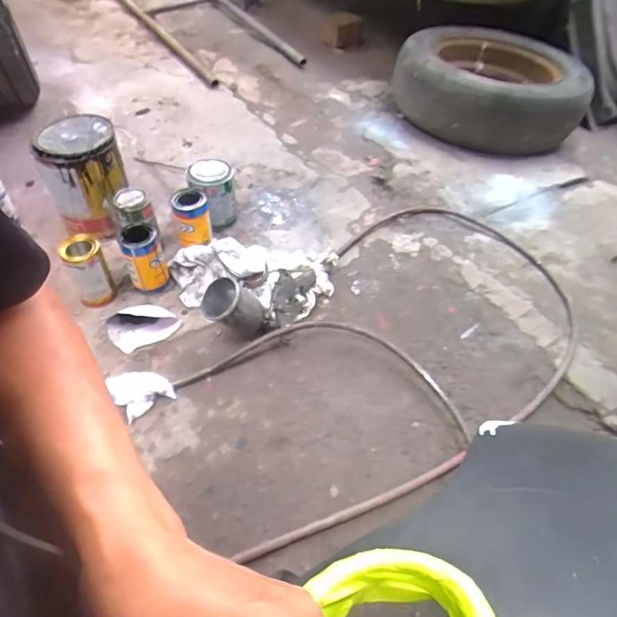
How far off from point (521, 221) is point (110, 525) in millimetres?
1160

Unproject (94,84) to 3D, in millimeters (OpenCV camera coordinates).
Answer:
(-732, -766, 1561)

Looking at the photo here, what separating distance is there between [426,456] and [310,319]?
327mm

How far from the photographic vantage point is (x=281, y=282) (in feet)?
2.739

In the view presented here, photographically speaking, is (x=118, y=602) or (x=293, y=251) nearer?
(x=118, y=602)

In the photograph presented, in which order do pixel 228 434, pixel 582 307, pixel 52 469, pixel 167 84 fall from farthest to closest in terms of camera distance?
pixel 167 84, pixel 582 307, pixel 228 434, pixel 52 469

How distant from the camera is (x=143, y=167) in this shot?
1223 mm

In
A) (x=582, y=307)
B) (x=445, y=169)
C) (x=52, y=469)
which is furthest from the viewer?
(x=445, y=169)

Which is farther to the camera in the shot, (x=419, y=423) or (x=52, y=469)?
(x=419, y=423)

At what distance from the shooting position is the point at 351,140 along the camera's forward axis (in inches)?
54.93

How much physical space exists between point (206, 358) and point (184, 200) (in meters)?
0.329

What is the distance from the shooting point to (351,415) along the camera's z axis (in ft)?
2.597

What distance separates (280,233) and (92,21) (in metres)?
1.546

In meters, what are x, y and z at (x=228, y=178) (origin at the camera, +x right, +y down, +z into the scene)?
(-0.170, -0.274, 0.965)

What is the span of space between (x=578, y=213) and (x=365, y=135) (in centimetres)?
63.8

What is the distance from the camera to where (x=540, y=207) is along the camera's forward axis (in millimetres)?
1186

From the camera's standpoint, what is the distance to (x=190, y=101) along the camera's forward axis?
1478 mm

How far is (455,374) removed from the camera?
0.854 metres

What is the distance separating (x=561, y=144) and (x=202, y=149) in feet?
3.576

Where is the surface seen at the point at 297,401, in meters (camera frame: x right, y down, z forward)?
(-0.020, 0.165, 0.807)

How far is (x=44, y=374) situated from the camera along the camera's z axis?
0.278m

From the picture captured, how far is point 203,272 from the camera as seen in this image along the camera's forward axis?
36.11 inches

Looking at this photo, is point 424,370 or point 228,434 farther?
point 424,370
